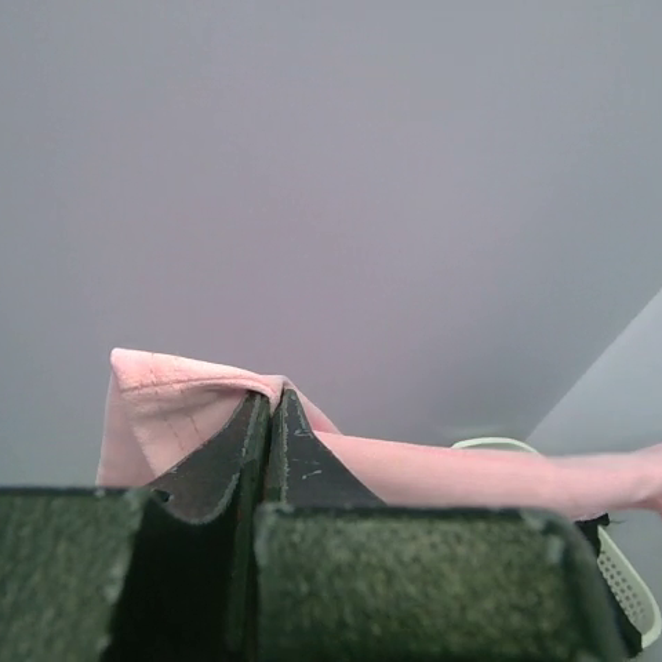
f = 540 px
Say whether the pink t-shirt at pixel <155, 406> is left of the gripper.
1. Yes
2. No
1.

